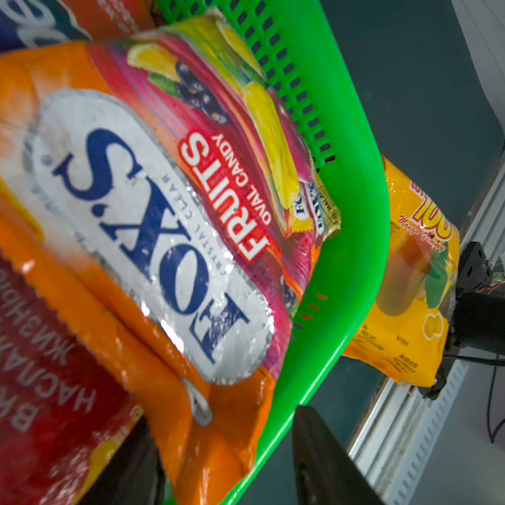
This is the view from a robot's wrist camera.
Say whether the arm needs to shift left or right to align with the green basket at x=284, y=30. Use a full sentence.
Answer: To reach the green basket at x=284, y=30, the hand has to go right.
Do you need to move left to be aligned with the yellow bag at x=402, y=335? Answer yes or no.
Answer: no
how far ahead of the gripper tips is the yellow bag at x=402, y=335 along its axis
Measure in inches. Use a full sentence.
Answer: Counting only the direction the gripper points, the yellow bag at x=402, y=335 is ahead of the jaw tips by 4.1in.
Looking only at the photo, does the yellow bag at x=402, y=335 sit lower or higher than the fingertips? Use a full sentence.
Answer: In the photo, the yellow bag at x=402, y=335 appears higher than the fingertips.
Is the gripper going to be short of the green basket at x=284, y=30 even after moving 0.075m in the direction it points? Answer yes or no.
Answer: yes
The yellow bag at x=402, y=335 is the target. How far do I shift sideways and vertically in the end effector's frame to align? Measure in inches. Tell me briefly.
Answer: Move the gripper 4.9in right and 2.2in down.
